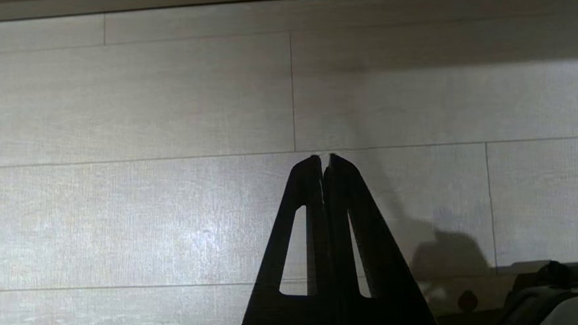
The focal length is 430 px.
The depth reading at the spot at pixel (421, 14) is 68.2 cm.
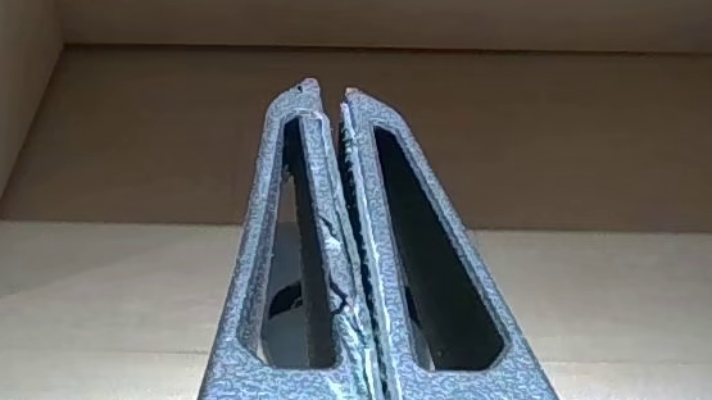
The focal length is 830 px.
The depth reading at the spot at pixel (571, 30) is 129.9 cm.
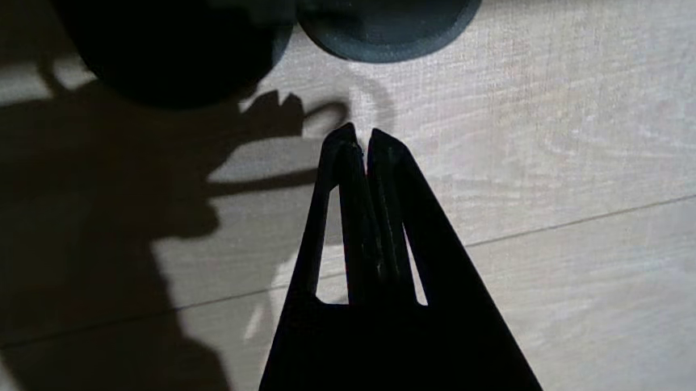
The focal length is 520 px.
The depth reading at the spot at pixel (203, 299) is 24.5 cm.
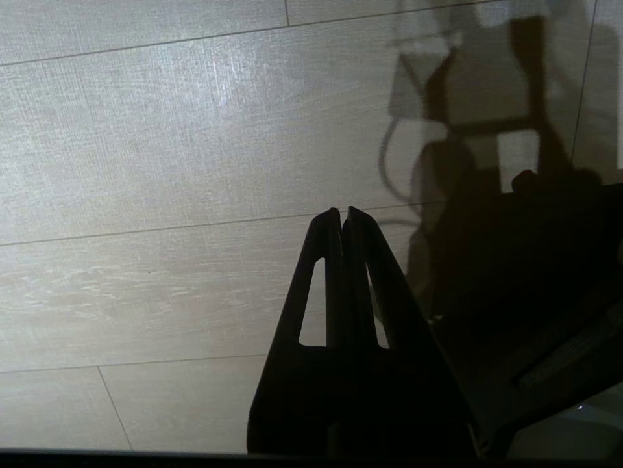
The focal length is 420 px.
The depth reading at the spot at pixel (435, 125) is 44.2 cm.
